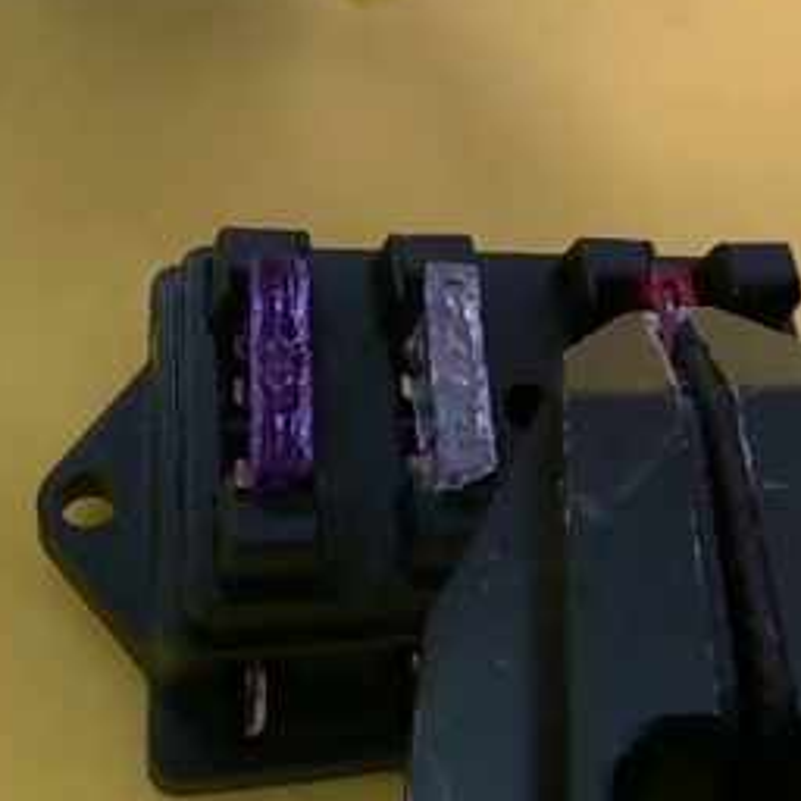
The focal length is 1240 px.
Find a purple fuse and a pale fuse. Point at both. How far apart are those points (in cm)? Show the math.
Purple fuse: at (283, 367), depth ≈ 10.8 cm
Pale fuse: at (455, 367), depth ≈ 10.7 cm
Offset across the image ≈ 1.5 cm
Depth offset = 10.8 - 10.7 = 0.1 cm
Total distance = sqrt(offset across the image^2 + depth offset^2) = sqrt(1.5^2 + 0.1^2) = 1.5 cm
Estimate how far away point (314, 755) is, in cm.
10.6
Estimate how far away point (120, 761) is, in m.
0.106
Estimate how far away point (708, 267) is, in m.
0.128
